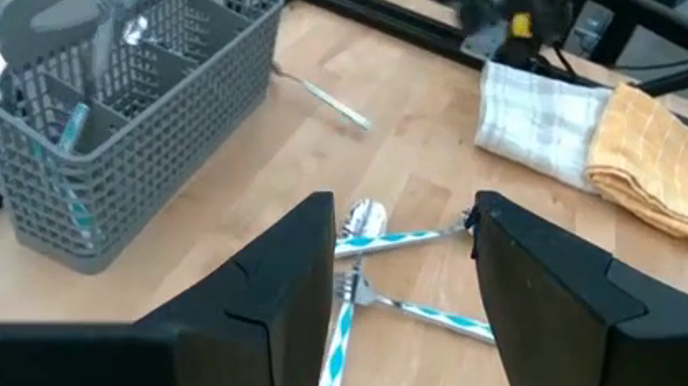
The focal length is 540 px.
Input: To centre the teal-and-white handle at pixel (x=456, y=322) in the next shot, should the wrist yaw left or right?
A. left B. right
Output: B
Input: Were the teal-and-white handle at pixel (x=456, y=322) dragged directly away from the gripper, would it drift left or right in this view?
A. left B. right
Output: B
